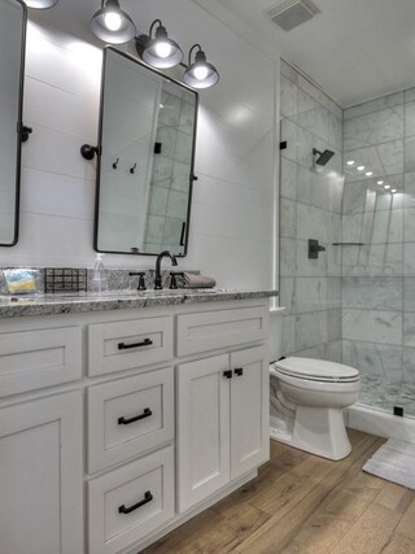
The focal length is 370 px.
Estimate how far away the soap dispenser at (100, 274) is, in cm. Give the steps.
Opposite edges: (99, 253), (98, 293)
Physical size: about 17.7 cm
Apparent size = sqrt((99 - 98)^2 + (293 - 253)^2) = 40 px
Depth = focal length * physical size / apparent size = 370 * 17.7 / 40 = 163.7 cm
